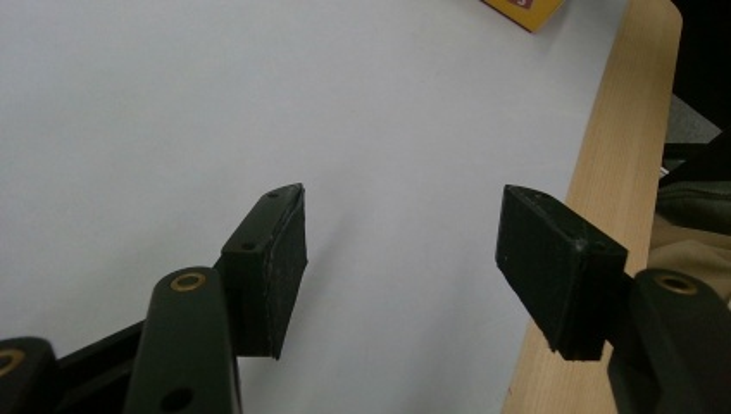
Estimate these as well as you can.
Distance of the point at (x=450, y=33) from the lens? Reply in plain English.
The depth at the point at (x=450, y=33) is 229 millimetres.
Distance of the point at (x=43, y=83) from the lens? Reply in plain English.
The depth at the point at (x=43, y=83) is 151 millimetres.
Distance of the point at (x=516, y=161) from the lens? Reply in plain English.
The depth at the point at (x=516, y=161) is 206 millimetres.
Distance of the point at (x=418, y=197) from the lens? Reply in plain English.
The depth at the point at (x=418, y=197) is 181 millimetres.
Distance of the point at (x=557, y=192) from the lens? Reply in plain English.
The depth at the point at (x=557, y=192) is 206 millimetres.
